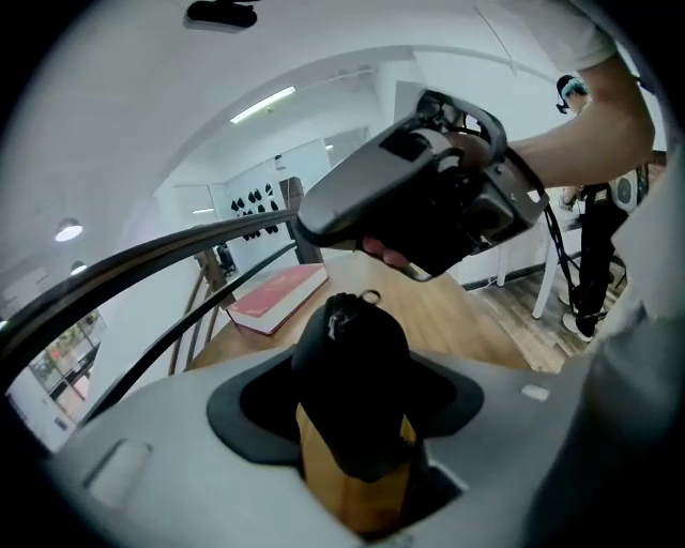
the spot at pixel x=463, y=306 z-depth ... 24.6 cm
red book pixel ... x=279, y=300
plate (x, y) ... Not in this picture
